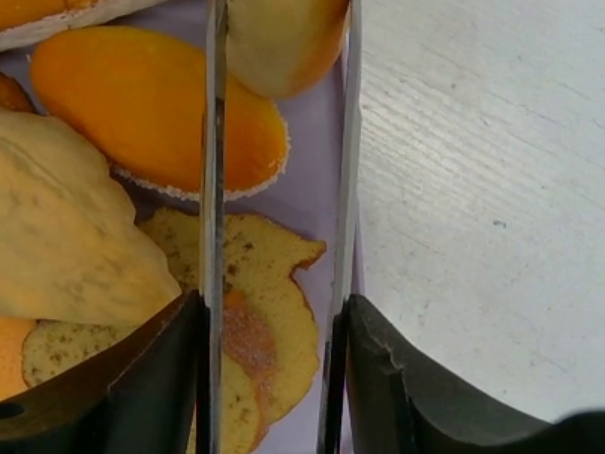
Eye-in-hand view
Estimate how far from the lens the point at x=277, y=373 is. The range from the camera to the point at x=277, y=373 is 28 cm.
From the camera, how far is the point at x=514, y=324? The point at x=514, y=324 appears at a camera distance of 30 cm.
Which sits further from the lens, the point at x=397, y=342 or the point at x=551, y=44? Measured from the camera, the farther of the point at x=551, y=44 and the point at x=397, y=342 is the point at x=551, y=44.
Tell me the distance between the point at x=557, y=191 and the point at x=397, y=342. The Euclidean distance from the point at x=557, y=191 to the point at x=397, y=342 measures 22 cm.
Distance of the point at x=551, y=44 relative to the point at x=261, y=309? In the real scene, the point at x=261, y=309 and the point at x=551, y=44 are separated by 19 cm, point to point.
